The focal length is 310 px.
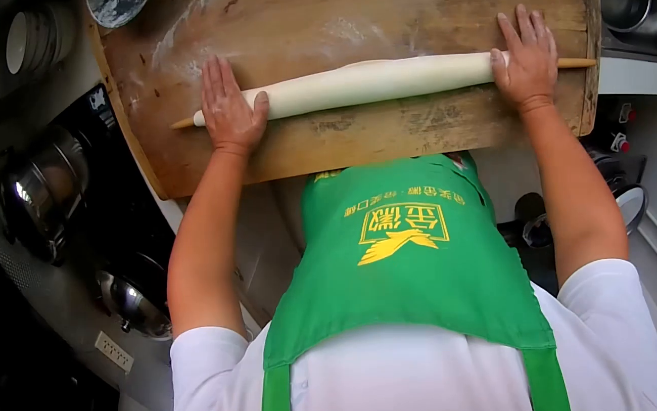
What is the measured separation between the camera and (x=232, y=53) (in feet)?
1.529

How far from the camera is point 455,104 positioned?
474mm

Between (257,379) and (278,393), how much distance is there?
28mm

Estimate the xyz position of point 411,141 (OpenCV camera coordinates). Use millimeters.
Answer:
(143, -113, 524)

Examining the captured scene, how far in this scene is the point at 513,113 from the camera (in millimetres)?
456

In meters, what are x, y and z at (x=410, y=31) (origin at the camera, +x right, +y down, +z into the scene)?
(0.117, -0.266, 0.413)

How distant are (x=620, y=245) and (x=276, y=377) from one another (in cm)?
36.8

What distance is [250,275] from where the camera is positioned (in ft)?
3.656

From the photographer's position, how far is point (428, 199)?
35.1 cm

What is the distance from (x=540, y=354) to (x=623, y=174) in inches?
51.14

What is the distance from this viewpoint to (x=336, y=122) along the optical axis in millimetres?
524

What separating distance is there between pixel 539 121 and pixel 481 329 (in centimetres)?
34.0

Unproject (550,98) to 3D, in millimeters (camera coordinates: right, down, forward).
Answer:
(339, -168, 373)

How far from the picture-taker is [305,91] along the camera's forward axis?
1.491ft

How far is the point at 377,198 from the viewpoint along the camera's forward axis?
38.7 cm

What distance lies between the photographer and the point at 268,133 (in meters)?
0.547

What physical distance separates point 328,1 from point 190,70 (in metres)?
0.274
